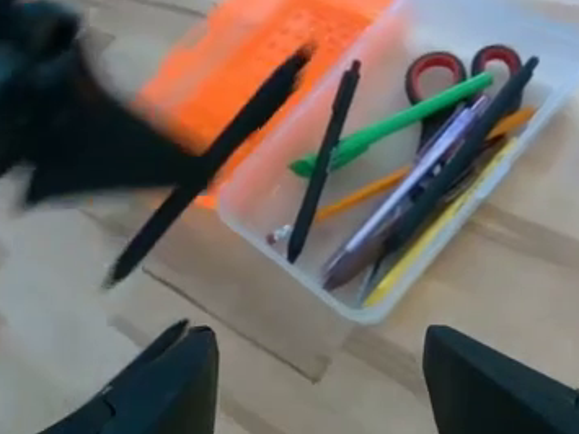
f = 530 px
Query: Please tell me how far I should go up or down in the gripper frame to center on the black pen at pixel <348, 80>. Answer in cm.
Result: up: 4.9 centimeters
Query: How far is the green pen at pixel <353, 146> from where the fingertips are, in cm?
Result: 25.9 centimeters
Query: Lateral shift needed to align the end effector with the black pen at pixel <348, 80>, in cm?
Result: right: 3.3 centimeters
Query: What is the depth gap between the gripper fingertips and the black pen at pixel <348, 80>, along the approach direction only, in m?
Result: 0.278 meters
